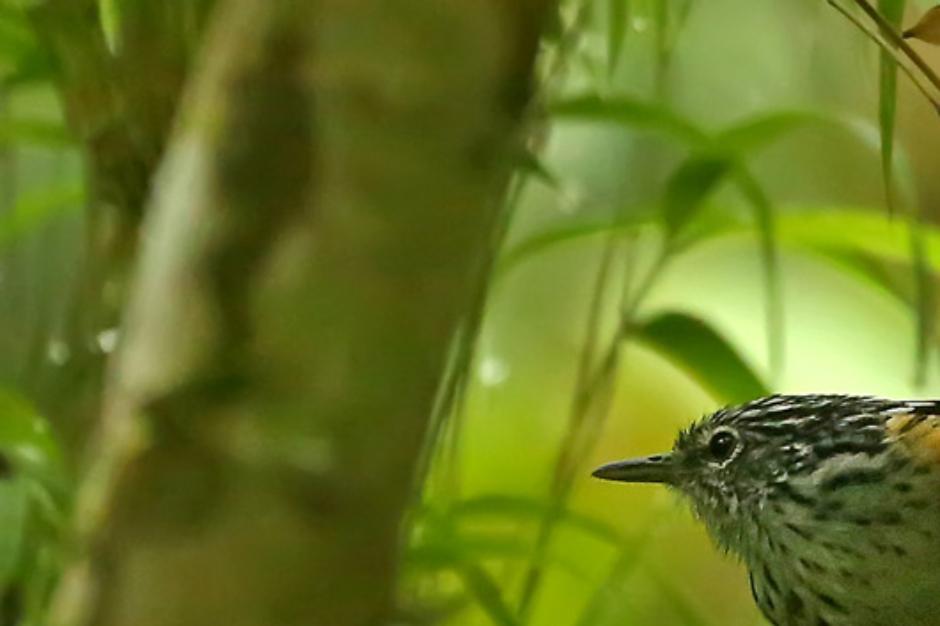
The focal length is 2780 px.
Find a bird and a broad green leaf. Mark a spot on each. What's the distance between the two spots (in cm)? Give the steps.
Bird: pixel (907, 538), depth ≈ 57.7 cm
Broad green leaf: pixel (699, 355), depth ≈ 57.6 cm
Gap across the image ≈ 5.7 cm
Depth gap = 57.7 - 57.6 = 0.1 cm
Straight-line distance = sqrt(gap across the image^2 + depth gap^2) = sqrt(5.7^2 + 0.1^2) = 5.7 cm
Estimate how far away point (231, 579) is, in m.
0.34
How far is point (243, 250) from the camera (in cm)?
33.8
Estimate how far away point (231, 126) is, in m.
0.34
